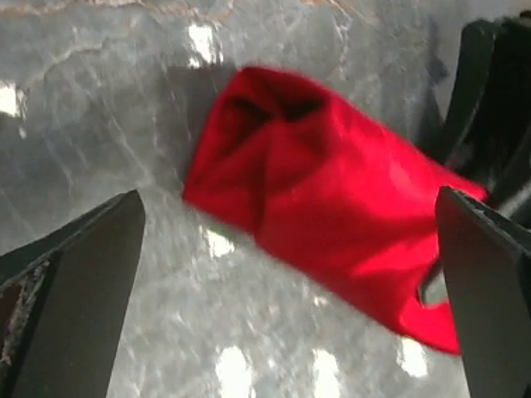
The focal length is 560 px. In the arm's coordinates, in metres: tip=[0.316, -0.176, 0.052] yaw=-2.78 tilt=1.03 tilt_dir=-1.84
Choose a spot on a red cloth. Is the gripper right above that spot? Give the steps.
Red cloth: pixel (332, 194)
Going straight down, the gripper lands at: (200, 184)
Offset right in the picture ≈ 0.028 m
Offset up in the picture ≈ -0.002 m
Picture right, in the arm's axes = (cos(yaw), sin(yaw)) = (cos(-2.78), sin(-2.78)) = (-0.935, -0.354)
Picture up, in the arm's axes = (-sin(yaw), cos(yaw)) = (0.354, -0.935)
Move = offset right * picture right + offset up * picture up = 0.028 * (-0.935, -0.354) + (-0.002) * (0.354, -0.935) = (-0.027, -0.008) m
New position = tip + move = (0.316, -0.176) + (-0.027, -0.008) = (0.289, -0.184) m
Distance to move = sqrt((-0.027)^2 + (-0.008)^2) = 0.028 m
Lined up (within 0.02 m)? 0.028 >= 0.02, so no
